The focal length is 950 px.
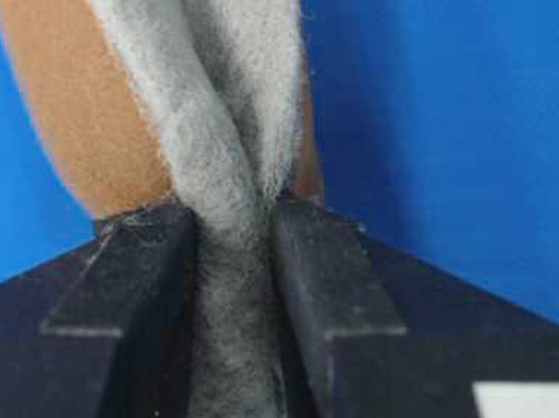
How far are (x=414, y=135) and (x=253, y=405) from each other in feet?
0.219

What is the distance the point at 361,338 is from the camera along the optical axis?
3.33 inches

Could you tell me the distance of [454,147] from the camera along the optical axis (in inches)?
7.65

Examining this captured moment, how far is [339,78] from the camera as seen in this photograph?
7.67 inches

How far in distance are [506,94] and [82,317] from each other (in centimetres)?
12.9

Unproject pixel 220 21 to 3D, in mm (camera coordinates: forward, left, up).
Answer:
(163, 10, 32)

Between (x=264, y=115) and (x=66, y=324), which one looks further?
(x=264, y=115)

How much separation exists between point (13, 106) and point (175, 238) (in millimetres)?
80

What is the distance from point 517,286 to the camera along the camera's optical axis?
0.191 meters

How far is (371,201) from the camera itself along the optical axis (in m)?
0.192

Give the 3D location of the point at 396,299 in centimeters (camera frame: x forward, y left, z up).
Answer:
(9.6, -1.2, -0.9)

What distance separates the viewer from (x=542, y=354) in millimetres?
82

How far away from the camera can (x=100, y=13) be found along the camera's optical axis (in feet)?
0.509

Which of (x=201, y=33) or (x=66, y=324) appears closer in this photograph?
(x=66, y=324)

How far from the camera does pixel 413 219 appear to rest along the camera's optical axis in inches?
7.55

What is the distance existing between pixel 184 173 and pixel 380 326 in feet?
0.227

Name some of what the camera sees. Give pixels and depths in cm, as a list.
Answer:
- sponge [167, 31]: 15.6 cm

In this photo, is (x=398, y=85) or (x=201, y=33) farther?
(x=398, y=85)
